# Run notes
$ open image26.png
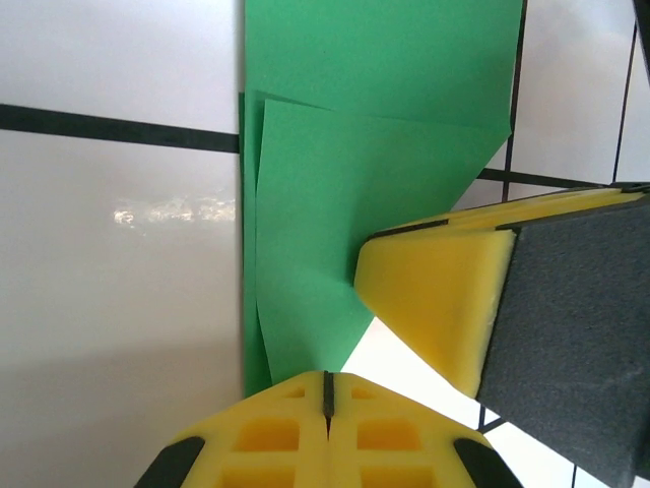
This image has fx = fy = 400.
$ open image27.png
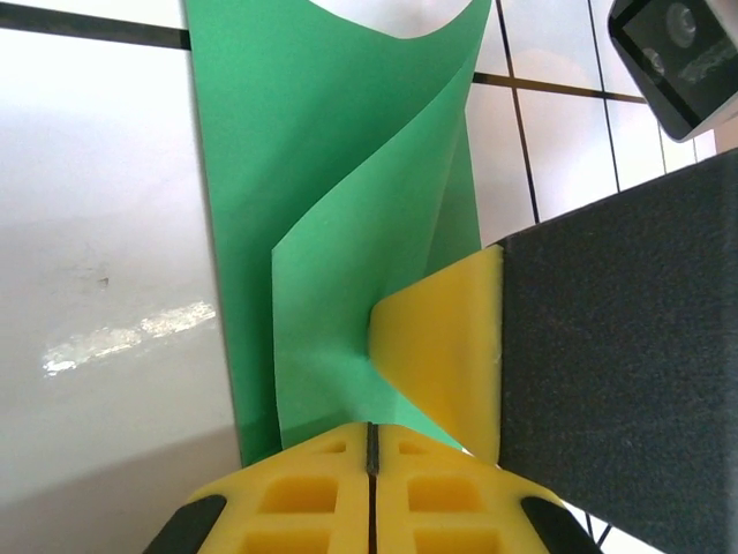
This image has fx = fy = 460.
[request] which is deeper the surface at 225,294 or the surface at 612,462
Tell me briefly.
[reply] The surface at 225,294 lies farther out.
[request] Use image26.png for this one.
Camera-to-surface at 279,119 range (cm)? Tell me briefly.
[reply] It's 9.0 cm away.
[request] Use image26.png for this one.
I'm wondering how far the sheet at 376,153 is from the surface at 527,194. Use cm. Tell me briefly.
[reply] That's roughly 8.2 cm.
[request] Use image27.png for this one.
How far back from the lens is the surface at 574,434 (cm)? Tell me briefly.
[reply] That's 6.6 cm.
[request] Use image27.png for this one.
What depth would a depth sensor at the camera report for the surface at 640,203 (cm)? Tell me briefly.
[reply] About 6.3 cm.
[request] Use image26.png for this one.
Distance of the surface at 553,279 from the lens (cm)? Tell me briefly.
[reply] The camera is 7.5 cm from the surface at 553,279.
